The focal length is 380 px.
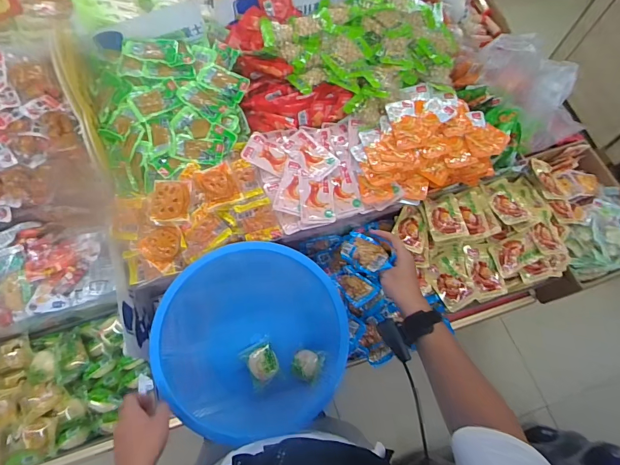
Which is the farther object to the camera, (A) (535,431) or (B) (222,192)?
(A) (535,431)

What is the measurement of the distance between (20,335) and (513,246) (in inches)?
40.57

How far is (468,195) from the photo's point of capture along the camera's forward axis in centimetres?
83.8

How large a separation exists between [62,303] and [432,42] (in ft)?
3.12

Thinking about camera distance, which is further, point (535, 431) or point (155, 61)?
point (535, 431)

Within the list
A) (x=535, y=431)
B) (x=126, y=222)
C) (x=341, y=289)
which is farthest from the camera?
(x=535, y=431)

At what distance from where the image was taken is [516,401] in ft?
5.11

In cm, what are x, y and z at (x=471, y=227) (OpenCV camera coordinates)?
(34.4, -1.0, 81.7)

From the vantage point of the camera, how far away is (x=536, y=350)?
4.765 ft

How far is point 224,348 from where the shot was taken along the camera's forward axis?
0.79 meters

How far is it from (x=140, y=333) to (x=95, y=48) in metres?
0.61

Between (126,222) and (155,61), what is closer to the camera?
(126,222)

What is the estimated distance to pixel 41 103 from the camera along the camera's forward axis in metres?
0.76

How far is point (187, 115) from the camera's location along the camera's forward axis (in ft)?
2.72

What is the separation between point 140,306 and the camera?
2.606 ft

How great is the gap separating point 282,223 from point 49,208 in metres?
0.49

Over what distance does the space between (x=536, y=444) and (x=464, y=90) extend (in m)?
1.13

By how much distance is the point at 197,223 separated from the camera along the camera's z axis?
0.78 metres

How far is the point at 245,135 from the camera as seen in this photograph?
0.85 m

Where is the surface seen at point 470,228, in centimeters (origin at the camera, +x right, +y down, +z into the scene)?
(34.2, -0.8, 82.0)

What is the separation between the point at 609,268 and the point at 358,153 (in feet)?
2.04

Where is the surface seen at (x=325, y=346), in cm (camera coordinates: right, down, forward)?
(3.1, 21.9, 73.9)

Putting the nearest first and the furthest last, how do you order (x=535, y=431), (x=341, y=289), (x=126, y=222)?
(x=126, y=222) → (x=341, y=289) → (x=535, y=431)
